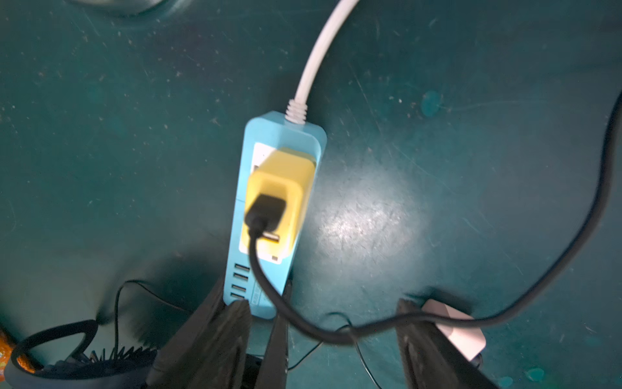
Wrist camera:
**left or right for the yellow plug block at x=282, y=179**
Left.

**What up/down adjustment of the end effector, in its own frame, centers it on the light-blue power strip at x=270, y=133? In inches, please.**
2.3 inches up.

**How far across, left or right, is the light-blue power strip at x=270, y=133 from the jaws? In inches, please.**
1.1 inches to the left.

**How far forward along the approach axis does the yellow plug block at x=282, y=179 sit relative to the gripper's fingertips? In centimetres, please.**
Around 3.3 centimetres.

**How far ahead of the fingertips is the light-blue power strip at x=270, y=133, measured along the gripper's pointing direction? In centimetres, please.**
Around 7.0 centimetres.

